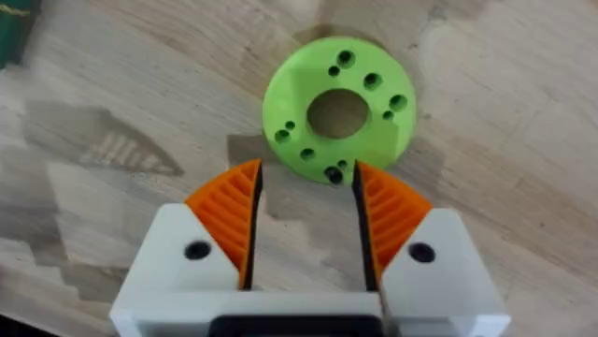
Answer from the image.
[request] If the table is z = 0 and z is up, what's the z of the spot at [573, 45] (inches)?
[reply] 0.0 in
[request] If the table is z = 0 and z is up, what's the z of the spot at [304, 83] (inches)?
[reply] 0.8 in
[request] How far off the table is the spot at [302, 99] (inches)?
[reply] 0.8 in
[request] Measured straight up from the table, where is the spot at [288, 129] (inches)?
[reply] 0.7 in
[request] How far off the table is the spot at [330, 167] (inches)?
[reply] 0.6 in
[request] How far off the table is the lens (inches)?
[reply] 8.2 in
